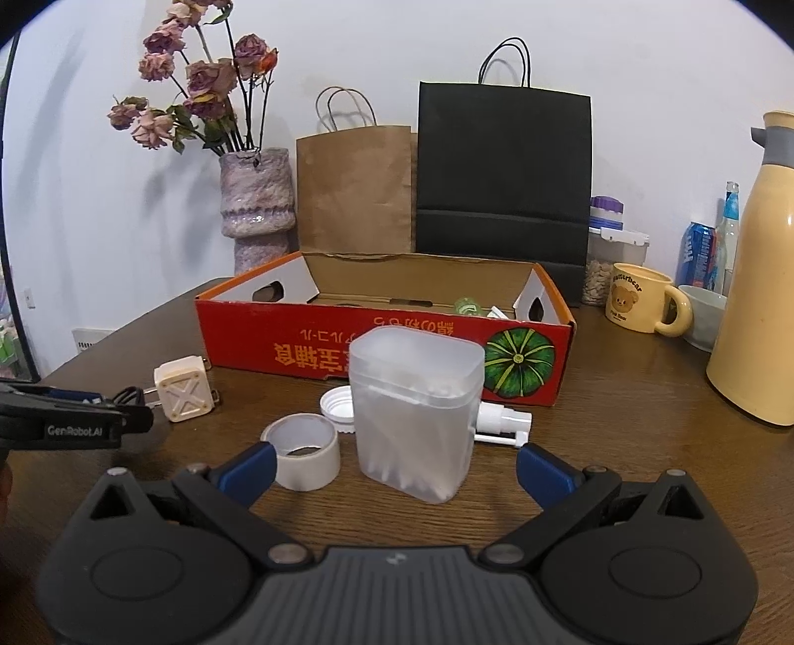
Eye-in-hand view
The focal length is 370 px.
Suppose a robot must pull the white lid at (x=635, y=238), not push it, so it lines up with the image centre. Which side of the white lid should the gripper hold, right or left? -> Left
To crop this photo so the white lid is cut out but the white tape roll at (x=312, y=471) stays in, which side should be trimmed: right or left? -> Right
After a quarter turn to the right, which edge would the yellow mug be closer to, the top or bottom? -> Bottom
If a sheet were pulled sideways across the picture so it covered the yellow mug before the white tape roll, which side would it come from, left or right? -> Right
